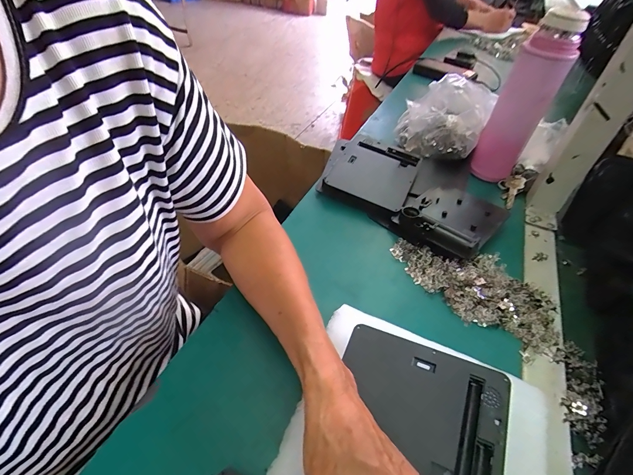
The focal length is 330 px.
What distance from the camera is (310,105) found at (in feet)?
7.903

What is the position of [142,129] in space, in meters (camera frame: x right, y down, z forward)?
(-0.119, -0.074, 0.229)

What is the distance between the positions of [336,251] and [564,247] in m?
0.325

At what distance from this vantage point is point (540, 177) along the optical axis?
0.534 metres

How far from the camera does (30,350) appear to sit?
0.704 ft

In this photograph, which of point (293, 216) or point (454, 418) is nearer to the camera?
point (454, 418)

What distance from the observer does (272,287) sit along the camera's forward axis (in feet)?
1.014

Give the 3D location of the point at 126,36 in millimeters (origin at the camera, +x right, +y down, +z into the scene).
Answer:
(-113, -120, 198)

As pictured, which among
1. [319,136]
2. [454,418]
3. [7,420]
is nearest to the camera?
[7,420]

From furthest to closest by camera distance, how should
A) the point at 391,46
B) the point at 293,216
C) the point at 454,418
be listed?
1. the point at 391,46
2. the point at 293,216
3. the point at 454,418

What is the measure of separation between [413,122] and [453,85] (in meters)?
0.096

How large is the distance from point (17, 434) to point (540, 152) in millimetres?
732

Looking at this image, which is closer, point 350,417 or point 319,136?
point 350,417

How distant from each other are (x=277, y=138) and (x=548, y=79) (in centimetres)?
61.7

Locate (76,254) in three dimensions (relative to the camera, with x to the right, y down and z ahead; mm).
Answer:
(-150, 11, 209)

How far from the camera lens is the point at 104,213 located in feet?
0.709

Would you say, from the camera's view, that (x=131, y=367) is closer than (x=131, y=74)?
No

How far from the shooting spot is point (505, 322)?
355 millimetres

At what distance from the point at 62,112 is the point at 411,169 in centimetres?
43.7

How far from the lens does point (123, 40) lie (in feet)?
0.652

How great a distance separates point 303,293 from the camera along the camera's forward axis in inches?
11.78

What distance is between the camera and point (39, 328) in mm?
212

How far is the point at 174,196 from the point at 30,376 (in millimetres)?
158
